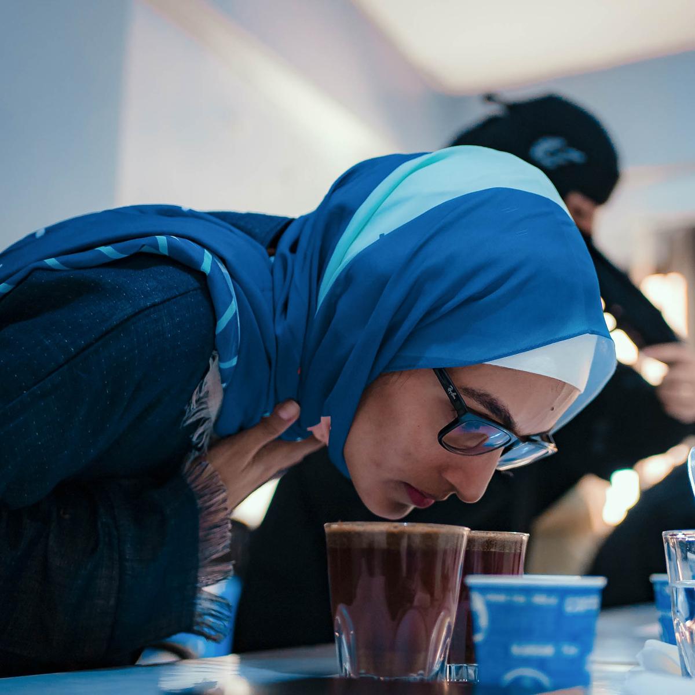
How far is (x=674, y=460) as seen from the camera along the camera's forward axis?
101 inches

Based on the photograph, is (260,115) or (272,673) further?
(260,115)

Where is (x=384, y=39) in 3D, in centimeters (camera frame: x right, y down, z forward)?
(12, -102, 284)

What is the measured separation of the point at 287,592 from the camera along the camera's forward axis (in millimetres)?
1580

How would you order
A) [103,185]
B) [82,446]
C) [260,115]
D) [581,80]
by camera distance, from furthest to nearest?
[581,80], [260,115], [103,185], [82,446]

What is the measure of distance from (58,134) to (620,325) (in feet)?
4.59

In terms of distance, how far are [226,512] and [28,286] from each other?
1.00ft

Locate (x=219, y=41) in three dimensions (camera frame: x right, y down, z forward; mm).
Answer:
(-319, -761, 2119)

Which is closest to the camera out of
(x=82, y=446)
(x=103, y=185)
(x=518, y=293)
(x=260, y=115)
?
(x=82, y=446)

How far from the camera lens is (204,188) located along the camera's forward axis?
2.11m

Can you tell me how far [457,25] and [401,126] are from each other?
37cm

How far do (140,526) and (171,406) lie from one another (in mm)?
127

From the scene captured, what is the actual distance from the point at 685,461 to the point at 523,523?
20.7 inches

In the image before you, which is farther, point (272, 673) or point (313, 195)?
point (313, 195)

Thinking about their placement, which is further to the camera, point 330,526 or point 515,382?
point 515,382

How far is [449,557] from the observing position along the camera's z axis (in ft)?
1.89

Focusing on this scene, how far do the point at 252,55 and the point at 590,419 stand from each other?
126cm

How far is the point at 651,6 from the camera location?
2.78m

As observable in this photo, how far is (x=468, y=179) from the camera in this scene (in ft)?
3.38

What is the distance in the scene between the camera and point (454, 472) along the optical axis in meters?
1.02

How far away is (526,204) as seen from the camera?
39.0 inches

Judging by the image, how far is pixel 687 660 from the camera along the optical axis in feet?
1.88

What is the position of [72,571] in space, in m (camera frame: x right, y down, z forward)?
(-0.25, 0.21, 0.78)
